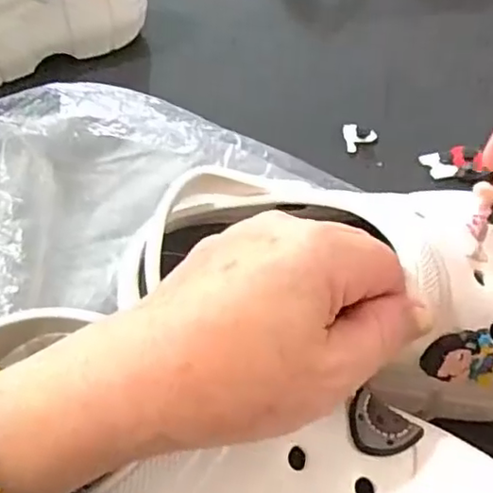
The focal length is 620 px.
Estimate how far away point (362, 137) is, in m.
0.465
